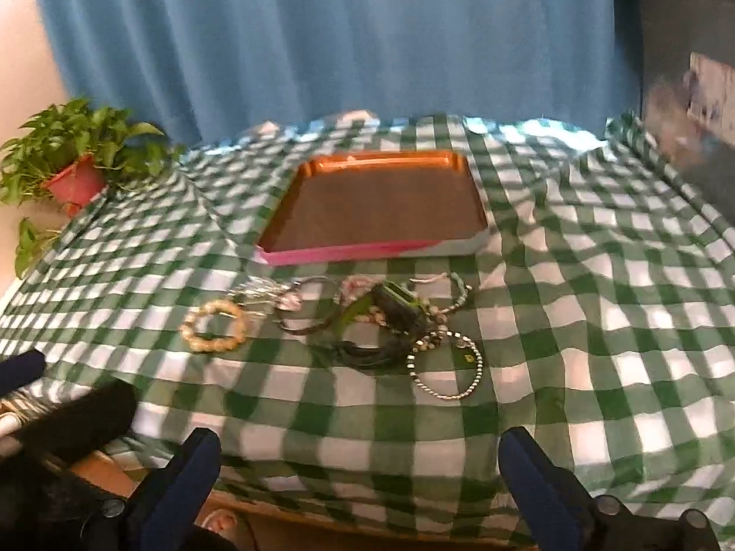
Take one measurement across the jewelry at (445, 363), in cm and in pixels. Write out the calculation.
Physical size ≈ 5.6 cm
Edge pixels: (413, 345), (478, 382)
Size in the image = √((478 − 413)² + (382 − 345)²) = 75 px
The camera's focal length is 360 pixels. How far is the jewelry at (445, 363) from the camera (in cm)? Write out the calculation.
Depth = focal length × physical size ÷ size in the image = 360 × 5.6 ÷ 75 = 26.9 cm
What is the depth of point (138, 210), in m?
0.57
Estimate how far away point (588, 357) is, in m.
0.23
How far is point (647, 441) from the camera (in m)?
0.18
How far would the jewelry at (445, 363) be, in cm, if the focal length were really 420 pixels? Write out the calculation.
Depth = focal length × physical size ÷ size in the image = 420 × 5.6 ÷ 75 = 31.4 cm
